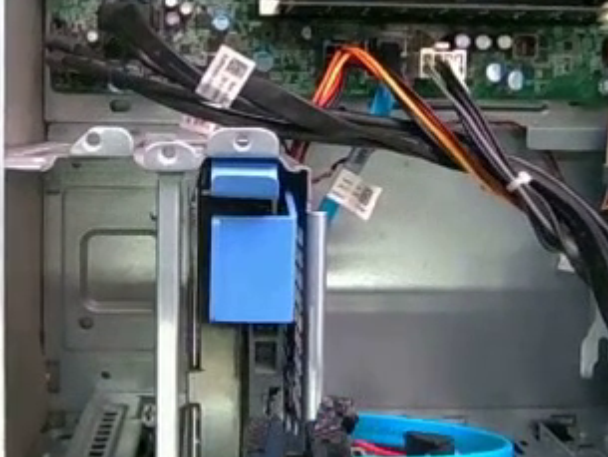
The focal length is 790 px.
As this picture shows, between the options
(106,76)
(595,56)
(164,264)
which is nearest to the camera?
(164,264)

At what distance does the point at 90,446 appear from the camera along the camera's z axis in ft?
0.986

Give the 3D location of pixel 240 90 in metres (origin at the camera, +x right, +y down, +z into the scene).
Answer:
(-0.021, -0.046, 0.258)

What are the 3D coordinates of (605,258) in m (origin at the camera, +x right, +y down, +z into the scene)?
(0.098, 0.009, 0.266)

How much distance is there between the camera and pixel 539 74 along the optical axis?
13.34 inches

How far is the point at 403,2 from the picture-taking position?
299 mm

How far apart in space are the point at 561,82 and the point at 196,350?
0.217 meters

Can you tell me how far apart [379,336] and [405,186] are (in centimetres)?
6.8

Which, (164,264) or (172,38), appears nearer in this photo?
(164,264)

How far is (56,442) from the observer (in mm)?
313

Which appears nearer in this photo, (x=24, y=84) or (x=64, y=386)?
(x=24, y=84)

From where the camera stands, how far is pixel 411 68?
32.4cm

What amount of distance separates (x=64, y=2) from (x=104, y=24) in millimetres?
38

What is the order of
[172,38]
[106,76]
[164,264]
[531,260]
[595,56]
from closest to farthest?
[164,264] → [106,76] → [172,38] → [595,56] → [531,260]

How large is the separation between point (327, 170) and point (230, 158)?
106mm

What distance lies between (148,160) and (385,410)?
0.714ft

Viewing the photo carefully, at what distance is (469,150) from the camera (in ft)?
0.949

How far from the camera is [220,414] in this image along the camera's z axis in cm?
20.5

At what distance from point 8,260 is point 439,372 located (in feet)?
0.644

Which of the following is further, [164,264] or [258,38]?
[258,38]

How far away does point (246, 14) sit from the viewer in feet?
1.048

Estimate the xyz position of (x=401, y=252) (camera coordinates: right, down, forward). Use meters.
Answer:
(0.043, 0.010, 0.360)

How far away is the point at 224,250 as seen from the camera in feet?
0.632
